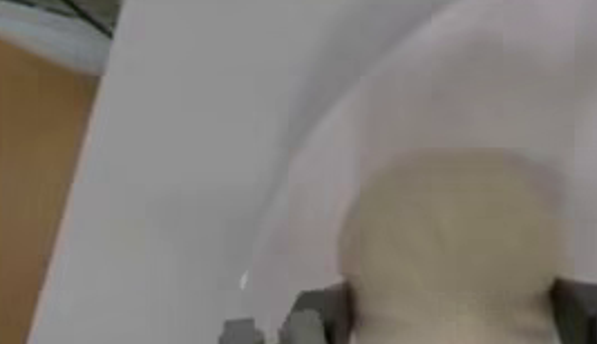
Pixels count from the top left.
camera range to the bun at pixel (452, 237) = 23.1 centimeters
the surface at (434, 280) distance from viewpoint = 23.0 centimeters
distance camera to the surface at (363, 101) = 25.3 centimeters
